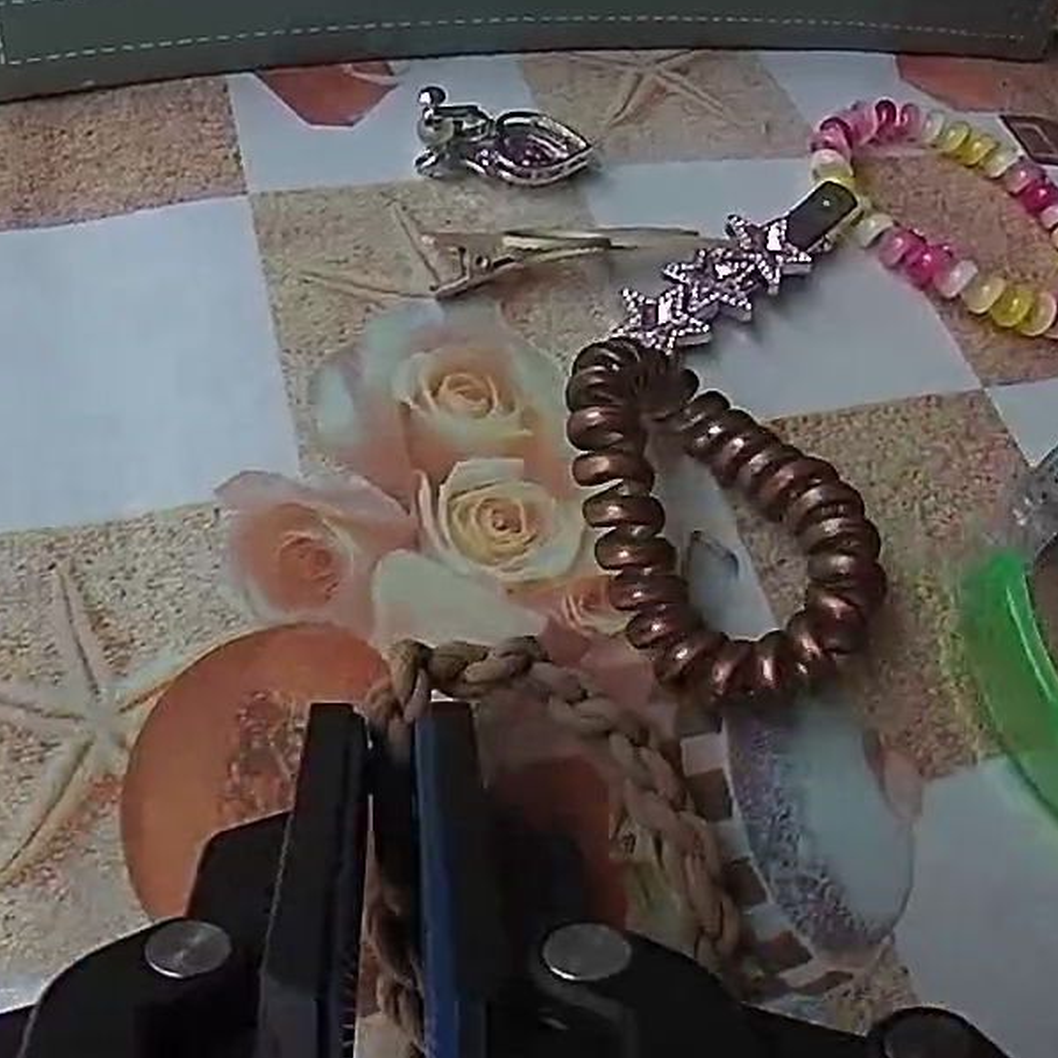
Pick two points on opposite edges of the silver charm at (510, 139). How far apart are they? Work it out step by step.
Actual span ≈ 3.5 cm
Endpoints: (417, 130), (594, 148)
Span in pixels = sqrt((594 - 417)^2 + (148 - 130)^2) = 178 px
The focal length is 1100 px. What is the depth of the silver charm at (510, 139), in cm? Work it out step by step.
Distance = focal length * actual span / span in pixels = 1100 * 3.5 / 178 = 21.6 cm
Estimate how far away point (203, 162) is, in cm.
20.4
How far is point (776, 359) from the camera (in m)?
0.18
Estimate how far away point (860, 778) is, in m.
0.14
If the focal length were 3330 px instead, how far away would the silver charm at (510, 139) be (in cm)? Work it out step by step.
Distance = focal length * actual span / span in pixels = 3330 * 3.5 / 178 = 65.5 cm
